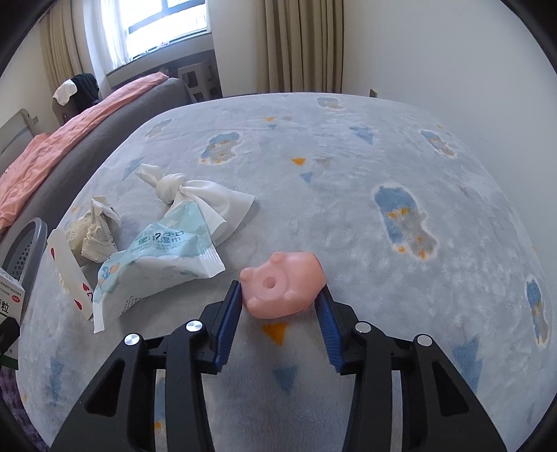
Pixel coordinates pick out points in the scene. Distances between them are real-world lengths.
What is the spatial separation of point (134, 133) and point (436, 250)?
1.800 feet

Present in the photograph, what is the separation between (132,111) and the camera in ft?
1.81

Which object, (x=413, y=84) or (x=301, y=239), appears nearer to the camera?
(x=301, y=239)

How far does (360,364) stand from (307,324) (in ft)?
0.20

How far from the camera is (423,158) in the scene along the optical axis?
0.23 metres

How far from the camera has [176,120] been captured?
13.87 inches

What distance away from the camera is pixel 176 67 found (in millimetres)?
1491

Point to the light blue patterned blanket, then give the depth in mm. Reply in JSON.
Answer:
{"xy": [348, 174], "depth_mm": 205}

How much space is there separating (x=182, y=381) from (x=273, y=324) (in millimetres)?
80

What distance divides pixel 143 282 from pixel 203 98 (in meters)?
2.16

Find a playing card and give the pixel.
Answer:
(70, 275)

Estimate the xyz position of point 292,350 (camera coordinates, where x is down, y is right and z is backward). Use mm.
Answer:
(68, 8, -111)

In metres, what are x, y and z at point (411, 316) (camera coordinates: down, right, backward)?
(0.056, 0.087, -0.114)

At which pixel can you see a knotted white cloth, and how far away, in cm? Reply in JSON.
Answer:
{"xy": [195, 195], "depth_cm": 17.1}

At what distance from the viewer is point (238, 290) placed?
0.11 m

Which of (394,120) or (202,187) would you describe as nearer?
(202,187)

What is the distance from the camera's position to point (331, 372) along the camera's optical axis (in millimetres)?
100

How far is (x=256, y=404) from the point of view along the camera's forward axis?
9.0 cm

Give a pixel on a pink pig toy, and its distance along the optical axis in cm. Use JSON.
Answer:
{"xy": [284, 283], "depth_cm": 10.3}

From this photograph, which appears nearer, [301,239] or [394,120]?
[301,239]

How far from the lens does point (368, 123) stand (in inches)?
11.26
